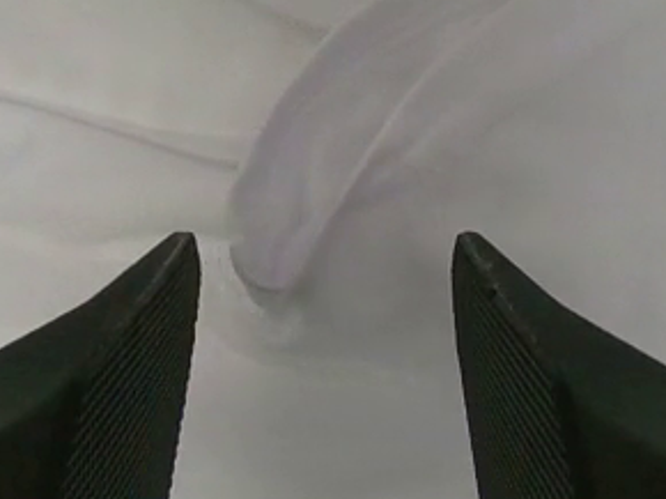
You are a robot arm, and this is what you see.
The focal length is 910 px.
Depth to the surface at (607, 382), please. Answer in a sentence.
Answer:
The surface at (607, 382) sits about 9 centimeters away.
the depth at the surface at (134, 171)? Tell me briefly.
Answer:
About 22 centimeters from the camera.
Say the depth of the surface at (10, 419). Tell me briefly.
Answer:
About 8 centimeters.
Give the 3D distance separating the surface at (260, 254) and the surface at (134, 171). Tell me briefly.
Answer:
Estimated: 4 centimeters.
